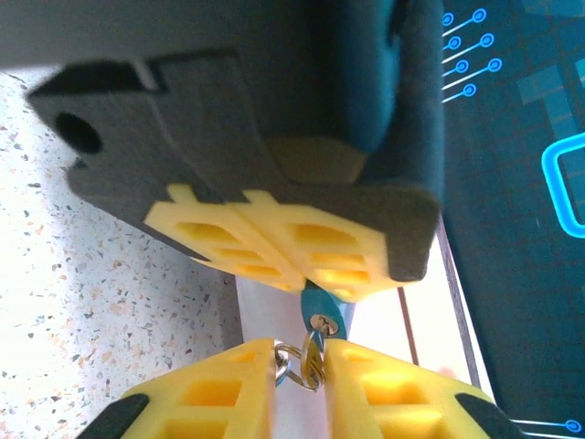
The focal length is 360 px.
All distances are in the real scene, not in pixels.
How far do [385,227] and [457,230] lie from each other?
575mm

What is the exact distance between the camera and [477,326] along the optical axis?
563mm

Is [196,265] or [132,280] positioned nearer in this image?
[132,280]

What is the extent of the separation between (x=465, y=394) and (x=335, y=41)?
0.06m

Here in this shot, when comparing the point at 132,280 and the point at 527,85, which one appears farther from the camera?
the point at 527,85

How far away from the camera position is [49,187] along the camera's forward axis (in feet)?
0.50

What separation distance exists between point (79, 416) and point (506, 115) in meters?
0.57

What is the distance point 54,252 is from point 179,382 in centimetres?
11.3

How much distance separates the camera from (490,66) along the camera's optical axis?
0.50m

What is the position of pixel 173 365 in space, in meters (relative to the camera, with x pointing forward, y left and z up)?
(0.175, 0.059, -0.070)

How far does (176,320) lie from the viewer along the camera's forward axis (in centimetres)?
18.3

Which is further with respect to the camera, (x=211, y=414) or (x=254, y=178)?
(x=211, y=414)

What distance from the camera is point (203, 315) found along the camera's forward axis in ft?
0.64

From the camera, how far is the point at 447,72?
0.54 m

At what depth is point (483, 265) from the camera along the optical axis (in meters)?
0.55

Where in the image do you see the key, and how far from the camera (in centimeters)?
[313, 355], 8.9 centimeters

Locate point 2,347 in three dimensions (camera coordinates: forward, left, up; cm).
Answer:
(12.9, 10.6, -4.5)

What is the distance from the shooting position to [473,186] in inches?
21.18
